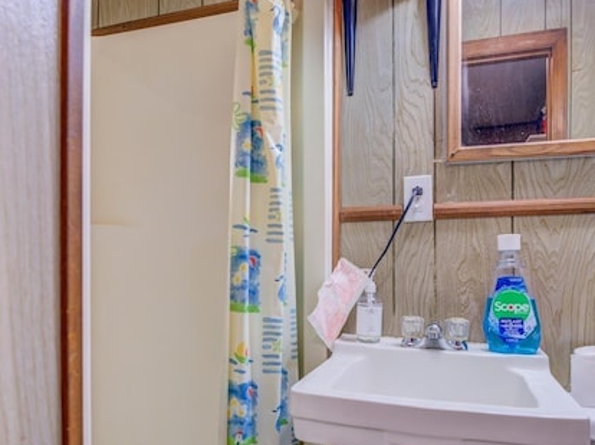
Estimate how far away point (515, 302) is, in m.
0.959
